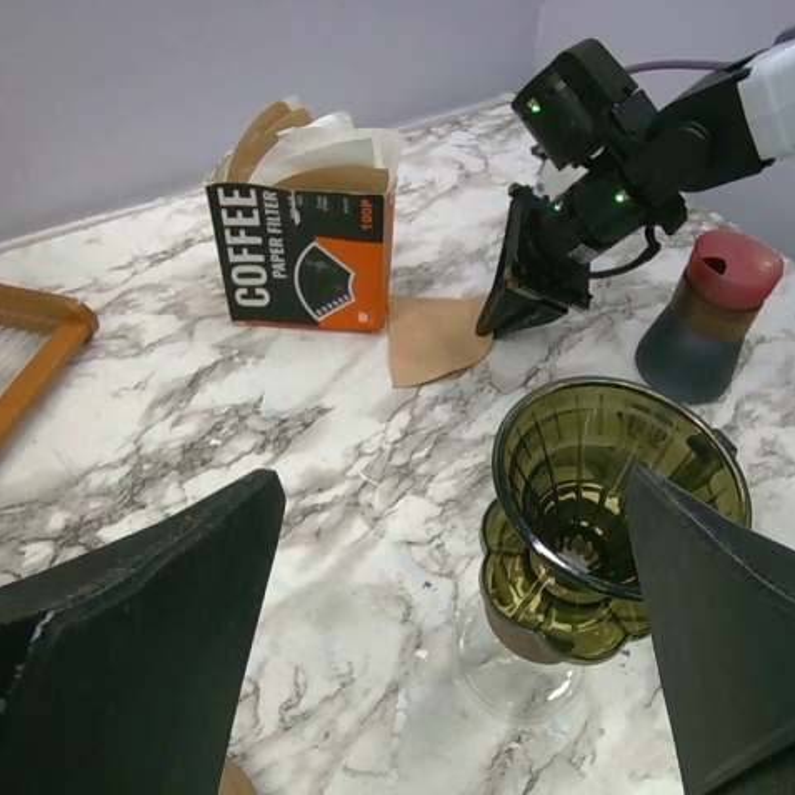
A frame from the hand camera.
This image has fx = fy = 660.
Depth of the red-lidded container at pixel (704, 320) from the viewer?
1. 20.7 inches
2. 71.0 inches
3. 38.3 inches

1

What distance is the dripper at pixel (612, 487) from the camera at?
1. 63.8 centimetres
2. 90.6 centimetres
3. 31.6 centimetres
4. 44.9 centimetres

3

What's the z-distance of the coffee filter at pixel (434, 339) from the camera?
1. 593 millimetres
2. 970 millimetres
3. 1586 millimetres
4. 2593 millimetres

1

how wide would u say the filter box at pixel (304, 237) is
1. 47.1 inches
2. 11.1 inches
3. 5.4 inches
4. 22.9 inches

3

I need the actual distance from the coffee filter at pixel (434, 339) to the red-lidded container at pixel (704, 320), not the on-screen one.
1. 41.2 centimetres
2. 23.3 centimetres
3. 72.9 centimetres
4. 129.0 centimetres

2

